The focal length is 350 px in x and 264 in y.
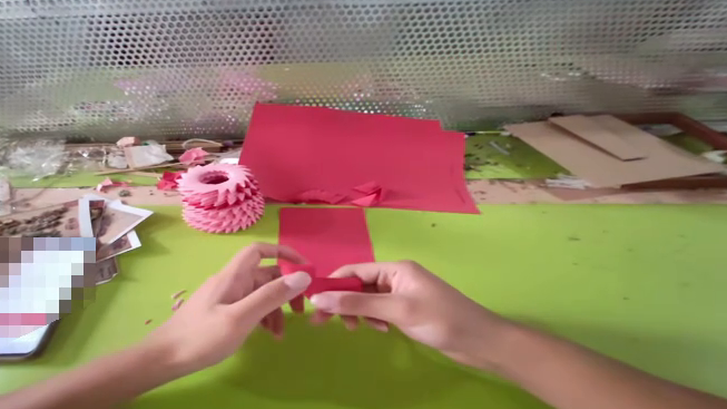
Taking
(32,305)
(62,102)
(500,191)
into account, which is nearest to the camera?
(32,305)

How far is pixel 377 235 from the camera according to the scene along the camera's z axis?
1.404ft

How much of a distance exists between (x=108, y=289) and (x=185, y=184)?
166mm

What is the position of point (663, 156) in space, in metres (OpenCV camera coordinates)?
(0.413, -0.090, 0.632)

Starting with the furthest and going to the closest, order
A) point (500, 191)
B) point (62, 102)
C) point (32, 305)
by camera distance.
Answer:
point (62, 102)
point (500, 191)
point (32, 305)

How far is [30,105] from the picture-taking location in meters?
0.740

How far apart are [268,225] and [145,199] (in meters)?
0.194

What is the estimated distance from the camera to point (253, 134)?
51.9 centimetres

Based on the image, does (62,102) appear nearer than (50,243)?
No

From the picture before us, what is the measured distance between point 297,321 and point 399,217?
9.05 inches

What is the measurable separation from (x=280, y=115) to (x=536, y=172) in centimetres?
40.2

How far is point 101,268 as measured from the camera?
0.324 metres

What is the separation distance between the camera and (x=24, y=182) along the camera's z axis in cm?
43.8

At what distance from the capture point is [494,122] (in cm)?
73.0

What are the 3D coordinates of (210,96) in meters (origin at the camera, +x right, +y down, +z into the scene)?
(-0.379, -0.358, 0.832)

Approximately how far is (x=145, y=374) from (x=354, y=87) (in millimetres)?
871

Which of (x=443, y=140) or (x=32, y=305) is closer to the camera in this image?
(x=32, y=305)

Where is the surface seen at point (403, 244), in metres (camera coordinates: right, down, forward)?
(0.041, 0.061, 0.422)

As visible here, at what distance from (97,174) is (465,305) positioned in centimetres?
54.9

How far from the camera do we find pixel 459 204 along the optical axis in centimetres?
50.5

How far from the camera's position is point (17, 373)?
8.58 inches

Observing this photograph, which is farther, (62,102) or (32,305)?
(62,102)

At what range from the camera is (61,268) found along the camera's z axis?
1.012 feet
